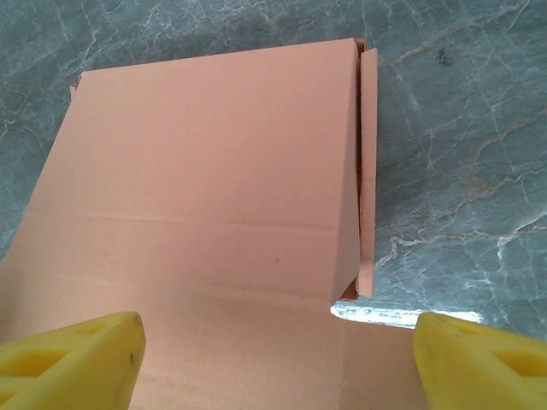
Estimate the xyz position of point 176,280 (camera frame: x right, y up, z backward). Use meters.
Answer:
(-0.036, -0.028, -0.118)

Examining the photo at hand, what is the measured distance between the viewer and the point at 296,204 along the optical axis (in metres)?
0.115

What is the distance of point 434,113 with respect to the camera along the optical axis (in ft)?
0.520

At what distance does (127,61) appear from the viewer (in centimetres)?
21.1

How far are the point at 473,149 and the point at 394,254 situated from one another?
63 mm

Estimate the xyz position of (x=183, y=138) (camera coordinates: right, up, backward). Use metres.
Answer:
(-0.039, 0.026, -0.138)

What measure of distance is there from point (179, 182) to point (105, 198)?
1.38 inches

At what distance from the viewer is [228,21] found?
0.186 m

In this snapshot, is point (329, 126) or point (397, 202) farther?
point (397, 202)

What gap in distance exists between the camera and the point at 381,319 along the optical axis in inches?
7.04

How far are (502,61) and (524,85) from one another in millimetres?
15

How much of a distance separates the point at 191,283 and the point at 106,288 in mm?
36

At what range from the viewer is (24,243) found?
0.470 ft

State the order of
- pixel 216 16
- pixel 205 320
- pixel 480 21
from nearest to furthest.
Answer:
1. pixel 205 320
2. pixel 480 21
3. pixel 216 16

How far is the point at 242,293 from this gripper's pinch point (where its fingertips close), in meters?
0.021

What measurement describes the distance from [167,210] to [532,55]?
16.8cm

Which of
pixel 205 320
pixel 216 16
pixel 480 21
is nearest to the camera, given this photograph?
pixel 205 320

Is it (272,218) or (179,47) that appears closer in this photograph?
(272,218)

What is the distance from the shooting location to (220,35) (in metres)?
0.189

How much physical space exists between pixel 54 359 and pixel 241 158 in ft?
0.271

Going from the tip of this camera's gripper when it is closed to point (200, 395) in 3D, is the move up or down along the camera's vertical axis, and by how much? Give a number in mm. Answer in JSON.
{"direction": "down", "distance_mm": 25}

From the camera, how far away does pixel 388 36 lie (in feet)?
0.529

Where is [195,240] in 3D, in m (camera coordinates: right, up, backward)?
(-0.030, -0.014, -0.121)

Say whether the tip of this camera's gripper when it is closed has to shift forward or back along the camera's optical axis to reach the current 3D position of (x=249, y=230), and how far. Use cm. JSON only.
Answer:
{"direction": "forward", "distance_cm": 2.4}

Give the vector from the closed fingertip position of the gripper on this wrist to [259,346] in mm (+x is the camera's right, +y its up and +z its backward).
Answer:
(-6, -10, -10)

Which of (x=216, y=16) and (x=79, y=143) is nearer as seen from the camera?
(x=79, y=143)

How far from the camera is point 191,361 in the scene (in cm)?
10.8
